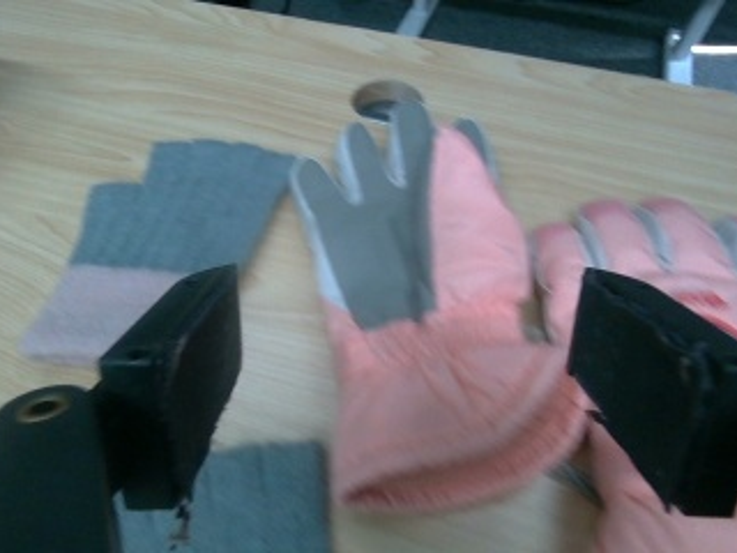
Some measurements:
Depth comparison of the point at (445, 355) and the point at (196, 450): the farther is the point at (445, 355).
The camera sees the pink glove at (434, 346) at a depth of 0.20 m.
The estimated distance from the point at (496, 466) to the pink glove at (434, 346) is 0.05 m.
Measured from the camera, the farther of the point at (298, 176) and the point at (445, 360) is the point at (298, 176).
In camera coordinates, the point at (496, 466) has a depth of 0.19 m.
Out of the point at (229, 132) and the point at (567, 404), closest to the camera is the point at (567, 404).
